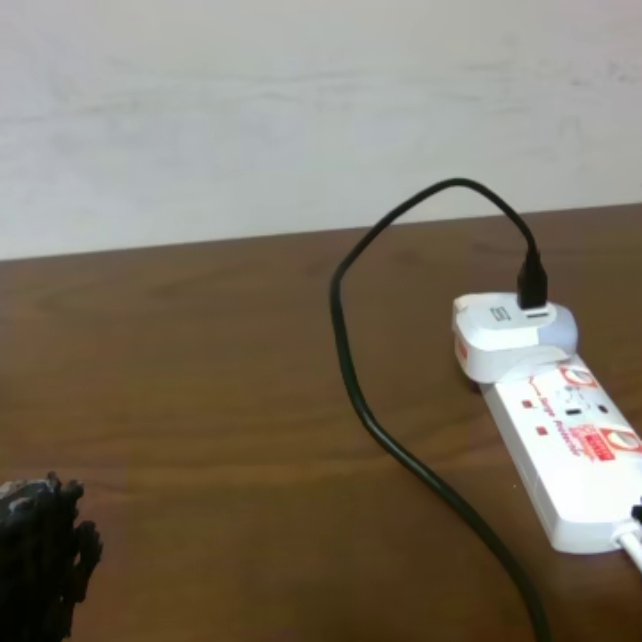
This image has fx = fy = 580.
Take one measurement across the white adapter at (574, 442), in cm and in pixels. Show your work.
True size: about 15.0 cm
Edge pixels: (499, 294), (621, 534)
Size in pixels = sqrt((621 - 499)^2 + (534 - 294)^2) = 269 px
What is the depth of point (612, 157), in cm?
61.1
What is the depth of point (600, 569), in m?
0.260
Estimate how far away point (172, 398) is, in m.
0.391
